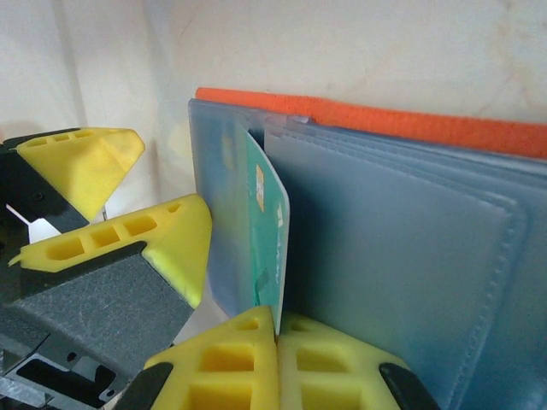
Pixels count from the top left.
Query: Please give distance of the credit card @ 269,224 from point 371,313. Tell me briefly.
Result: Estimated: 33 millimetres.
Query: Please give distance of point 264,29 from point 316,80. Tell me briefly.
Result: Estimated: 26 millimetres.
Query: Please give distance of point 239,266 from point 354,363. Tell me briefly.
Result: Estimated: 74 millimetres.
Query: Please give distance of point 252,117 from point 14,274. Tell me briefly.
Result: Estimated: 82 millimetres.
